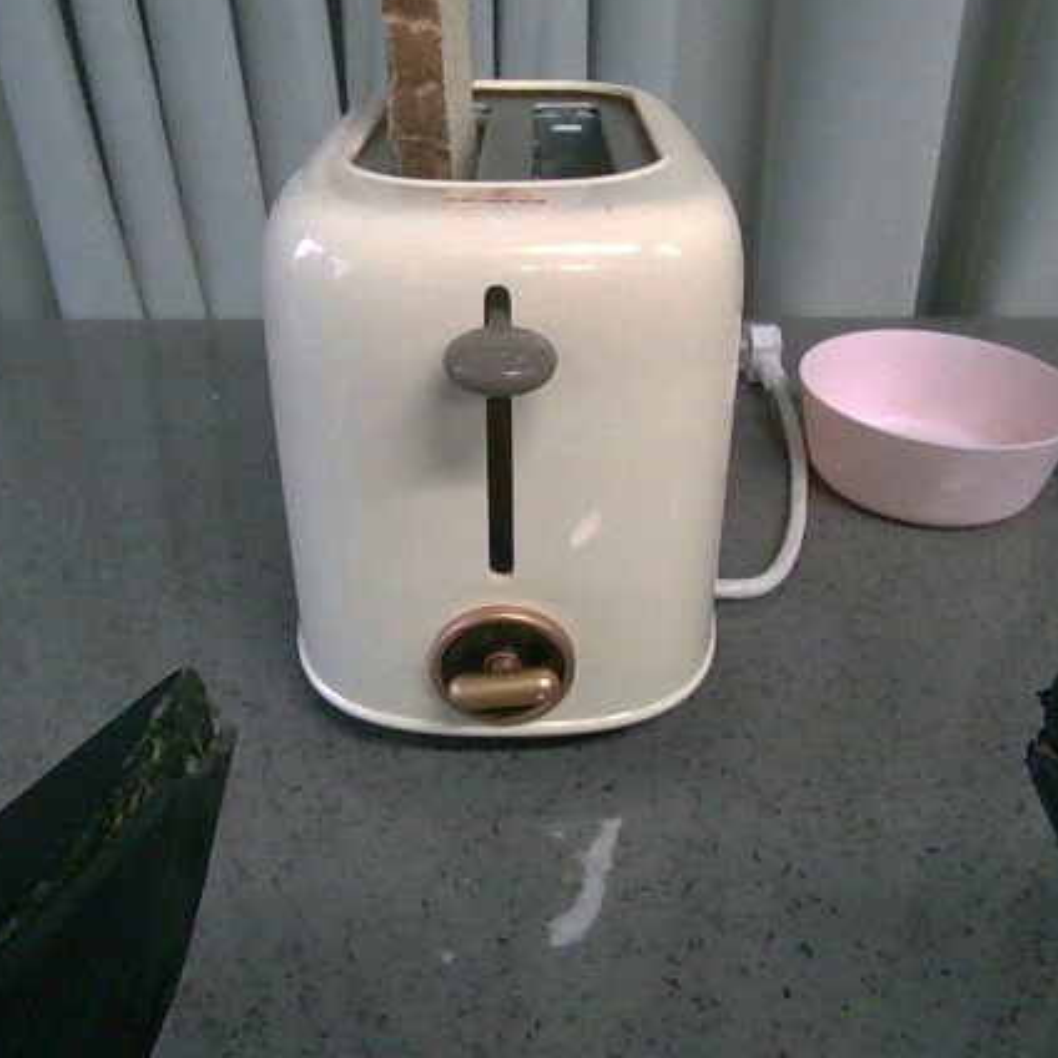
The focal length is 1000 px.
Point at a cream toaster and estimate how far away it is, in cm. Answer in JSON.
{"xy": [502, 348], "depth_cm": 20.7}
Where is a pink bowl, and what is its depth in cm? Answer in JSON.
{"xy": [956, 460], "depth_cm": 38.1}
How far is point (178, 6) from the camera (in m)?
0.515
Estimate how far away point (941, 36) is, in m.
0.533
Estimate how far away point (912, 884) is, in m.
0.262
